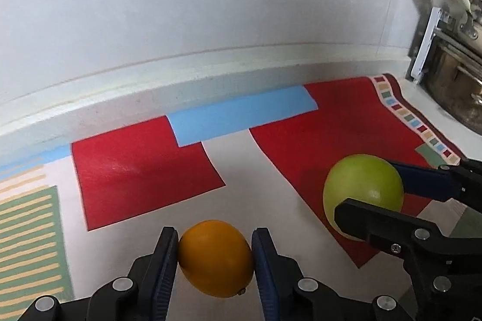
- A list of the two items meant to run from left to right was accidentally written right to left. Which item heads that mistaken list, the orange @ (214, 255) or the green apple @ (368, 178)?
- The green apple
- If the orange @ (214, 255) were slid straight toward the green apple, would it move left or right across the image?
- Right
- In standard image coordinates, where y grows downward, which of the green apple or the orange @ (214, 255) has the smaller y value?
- The green apple
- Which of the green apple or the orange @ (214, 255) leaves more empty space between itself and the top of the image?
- The orange
